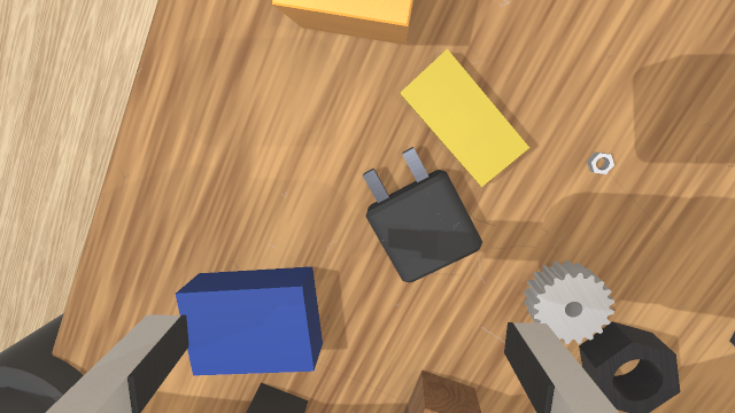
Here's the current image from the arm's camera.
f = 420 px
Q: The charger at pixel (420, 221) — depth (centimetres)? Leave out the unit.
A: 20.0
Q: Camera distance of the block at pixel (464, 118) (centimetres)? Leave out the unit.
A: 19.1
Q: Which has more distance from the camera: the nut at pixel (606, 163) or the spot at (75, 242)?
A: spot at (75, 242)
